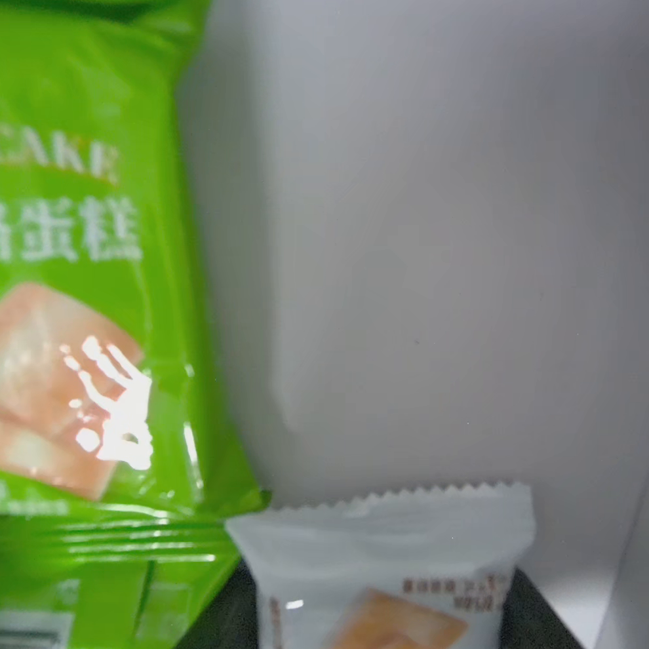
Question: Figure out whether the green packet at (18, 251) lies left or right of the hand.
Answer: Looks like left.

